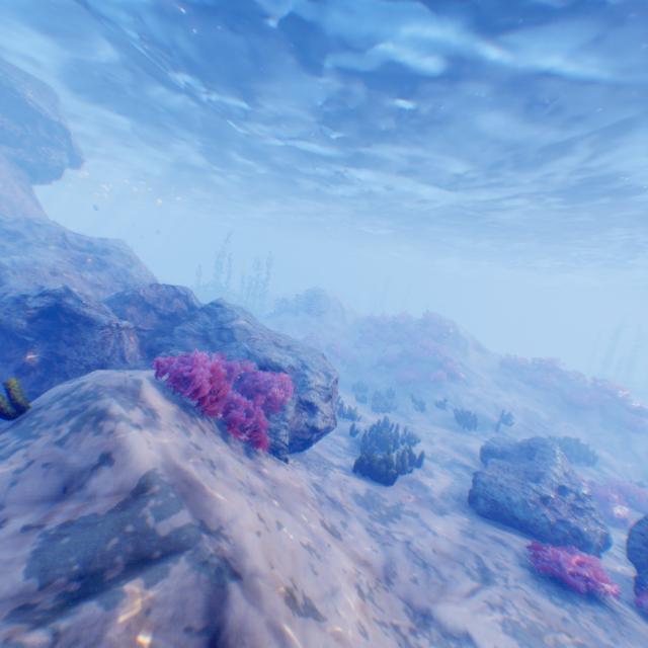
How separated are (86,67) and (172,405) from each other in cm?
1844

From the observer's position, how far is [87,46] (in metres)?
13.1

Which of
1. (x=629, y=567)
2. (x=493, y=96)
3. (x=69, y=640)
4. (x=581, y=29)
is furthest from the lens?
(x=493, y=96)

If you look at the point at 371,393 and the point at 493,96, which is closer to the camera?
the point at 493,96

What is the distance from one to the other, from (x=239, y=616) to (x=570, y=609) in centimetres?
535

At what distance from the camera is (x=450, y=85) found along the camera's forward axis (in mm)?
11320

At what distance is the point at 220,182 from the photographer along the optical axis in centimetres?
3095

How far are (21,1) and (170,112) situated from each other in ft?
22.6

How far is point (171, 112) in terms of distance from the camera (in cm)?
1777

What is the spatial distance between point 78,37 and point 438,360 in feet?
76.0

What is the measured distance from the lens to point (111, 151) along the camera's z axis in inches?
1079

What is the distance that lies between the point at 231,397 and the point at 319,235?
49.1m

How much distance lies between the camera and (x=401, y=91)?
1216cm

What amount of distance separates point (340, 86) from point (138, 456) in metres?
14.3

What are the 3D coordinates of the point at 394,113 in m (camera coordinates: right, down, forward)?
(2.98, -8.90, 13.73)

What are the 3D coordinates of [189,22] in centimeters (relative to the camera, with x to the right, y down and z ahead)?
(-443, -996, 1071)

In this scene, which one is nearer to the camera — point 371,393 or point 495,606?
point 495,606

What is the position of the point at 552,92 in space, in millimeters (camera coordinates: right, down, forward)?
(7548, -7648, 10711)

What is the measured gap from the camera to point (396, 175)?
811 inches

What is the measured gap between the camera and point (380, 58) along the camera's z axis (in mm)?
10656

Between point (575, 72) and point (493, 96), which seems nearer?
point (575, 72)

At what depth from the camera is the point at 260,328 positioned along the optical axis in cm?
1047

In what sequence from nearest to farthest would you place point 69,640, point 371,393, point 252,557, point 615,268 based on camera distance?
point 69,640
point 252,557
point 371,393
point 615,268
